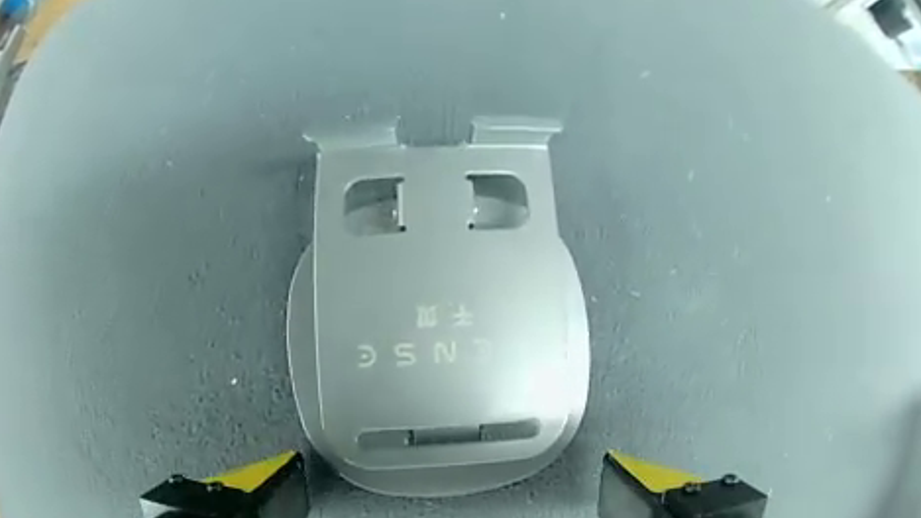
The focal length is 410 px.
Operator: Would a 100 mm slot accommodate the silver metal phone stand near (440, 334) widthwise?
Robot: Yes
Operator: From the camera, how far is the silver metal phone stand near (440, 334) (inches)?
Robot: Looks like 3.7 in.
